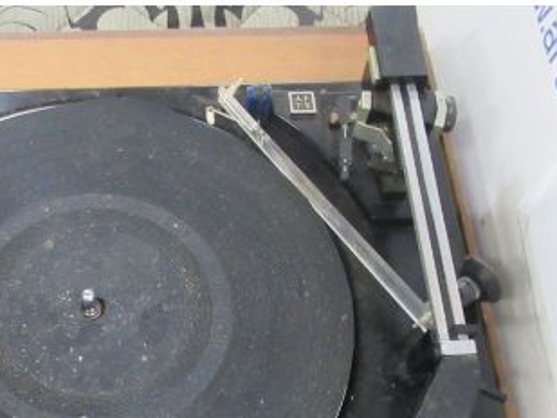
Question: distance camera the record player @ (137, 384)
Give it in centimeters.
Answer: I'd say 72.7 cm.

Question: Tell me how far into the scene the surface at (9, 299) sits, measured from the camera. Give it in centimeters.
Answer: The camera is 75.2 cm from the surface at (9, 299).

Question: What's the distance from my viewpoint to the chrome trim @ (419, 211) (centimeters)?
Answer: Somewhere near 75.8 cm.

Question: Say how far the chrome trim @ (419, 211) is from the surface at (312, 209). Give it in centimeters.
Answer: Just about 5.7 cm.

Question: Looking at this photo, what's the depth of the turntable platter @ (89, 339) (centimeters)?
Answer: Somewhere near 74.2 cm.

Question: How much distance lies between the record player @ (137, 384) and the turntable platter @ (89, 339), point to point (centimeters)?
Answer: Around 3.6 cm.

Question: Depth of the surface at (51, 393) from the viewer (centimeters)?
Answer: It's roughly 72.5 cm from the lens.

